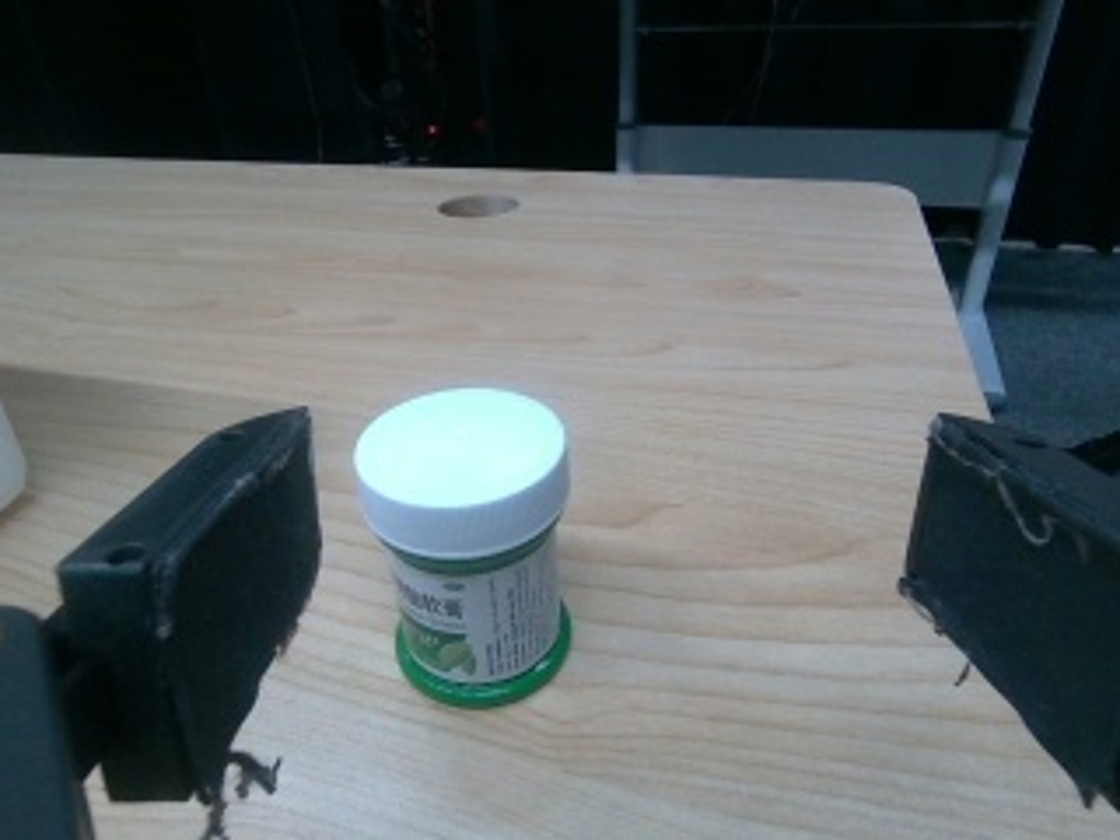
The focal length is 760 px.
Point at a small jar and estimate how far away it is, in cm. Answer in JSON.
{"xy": [460, 453], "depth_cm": 14.2}
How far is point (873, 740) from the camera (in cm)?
14.7
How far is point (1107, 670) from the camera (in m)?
0.068
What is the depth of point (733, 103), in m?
1.837
